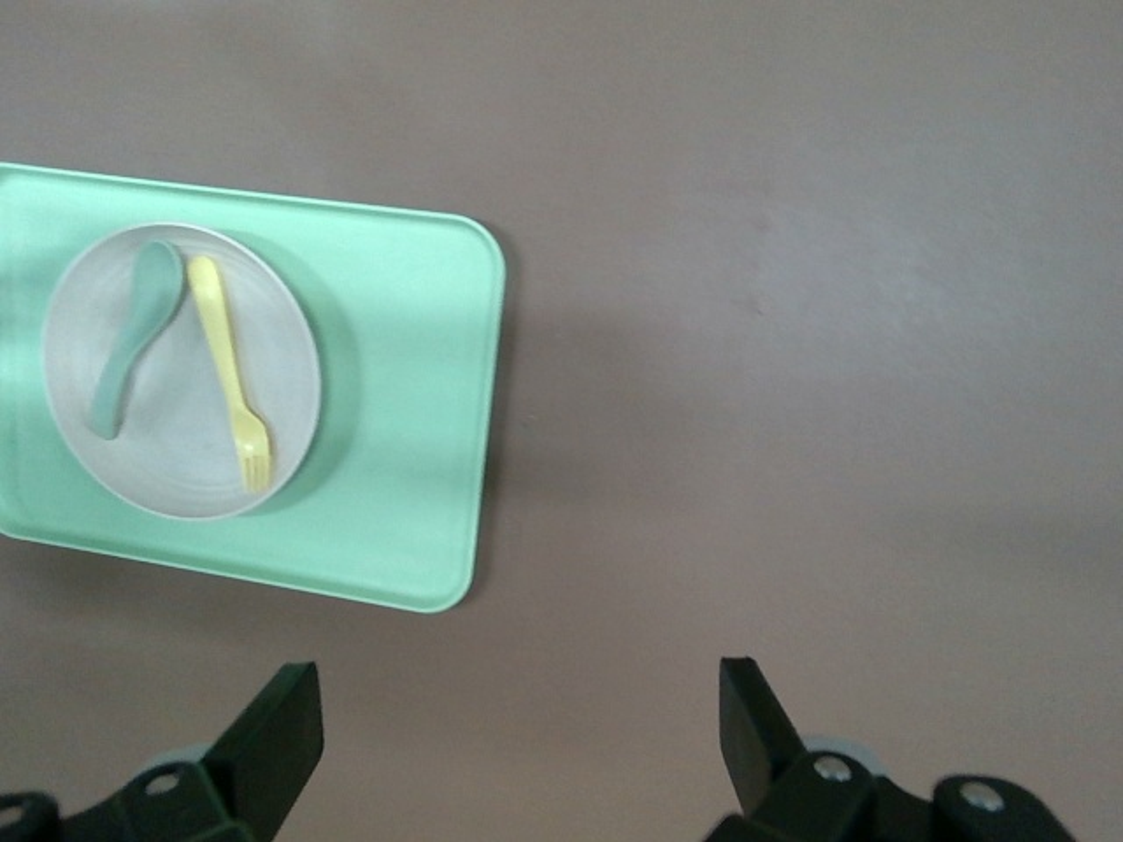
Moving the tray @ x=395, y=288 horizontally to reach the plate @ x=169, y=463: right or left?
left
To reach the tray @ x=395, y=288, which way would the spoon @ x=158, y=271 need to slide across the image, right or left?
right
In the displayed image, does the fork @ x=248, y=428 lie down or up relative to the spoon @ x=158, y=271?
down
To be horizontally centred in the wrist-camera photo, does the fork @ x=248, y=428 need to move right or left?
right
